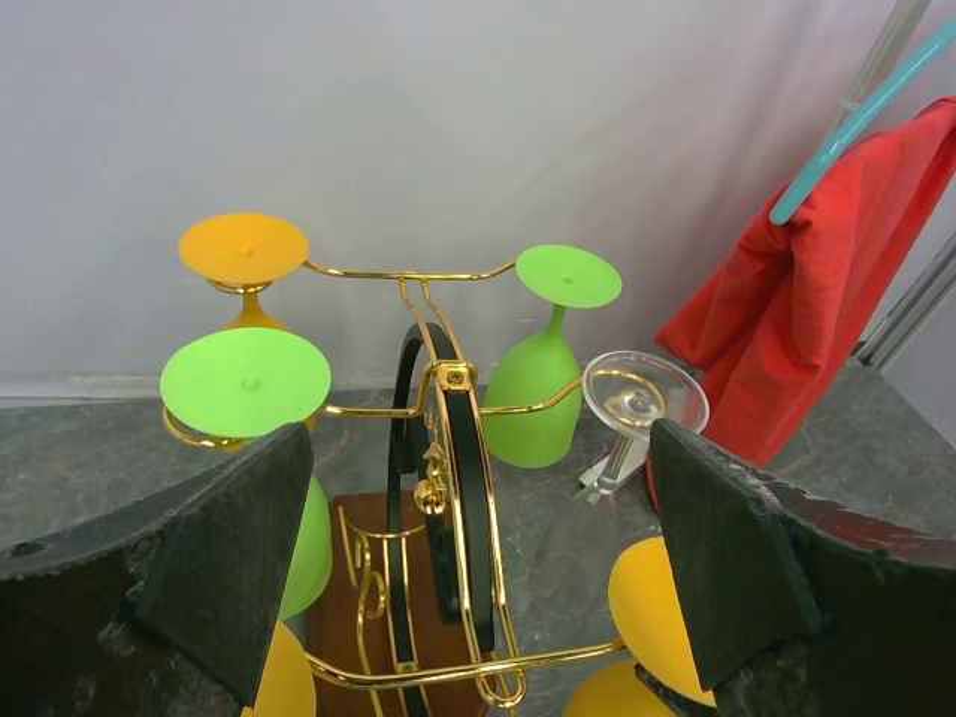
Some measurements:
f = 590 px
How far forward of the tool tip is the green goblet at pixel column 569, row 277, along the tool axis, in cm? Approx. 22.7 centimeters.
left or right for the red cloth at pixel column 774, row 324 That's right.
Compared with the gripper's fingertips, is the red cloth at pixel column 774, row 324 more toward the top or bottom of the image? The red cloth at pixel column 774, row 324 is closer to the top edge than the gripper's fingertips.
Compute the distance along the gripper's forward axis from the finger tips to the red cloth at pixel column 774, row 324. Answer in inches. Still 8.0 inches.
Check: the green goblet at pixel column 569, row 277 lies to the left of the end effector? nope
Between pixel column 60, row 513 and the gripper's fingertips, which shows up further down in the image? In the image, pixel column 60, row 513 appears further down.
